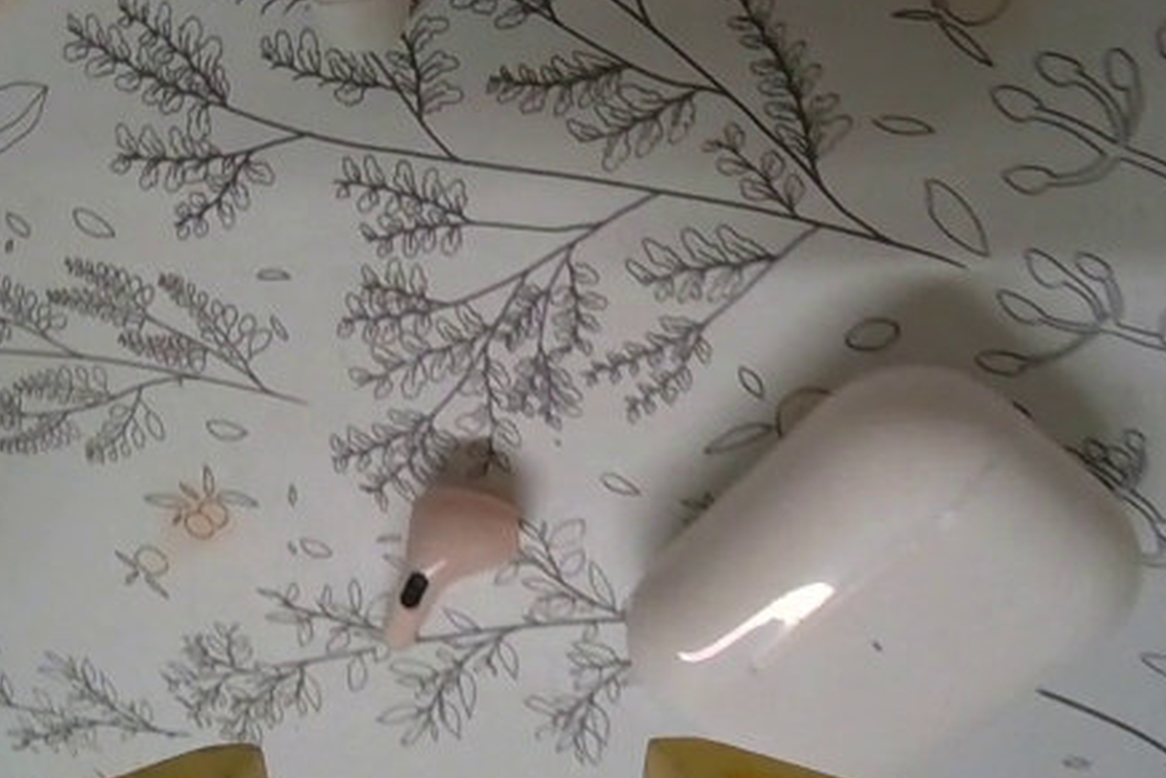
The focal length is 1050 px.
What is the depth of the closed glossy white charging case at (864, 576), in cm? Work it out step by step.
Actual span ≈ 4.1 cm
Opposite edges: (757, 460), (990, 711)
Span in pixels = sqrt((990 - 757)^2 + (711 - 460)^2) = 342 px
Depth = focal length * actual span / span in pixels = 1050 * 4.1 / 342 = 12.6 cm
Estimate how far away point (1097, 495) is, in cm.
12.0
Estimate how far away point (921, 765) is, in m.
0.154
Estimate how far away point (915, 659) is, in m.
0.126
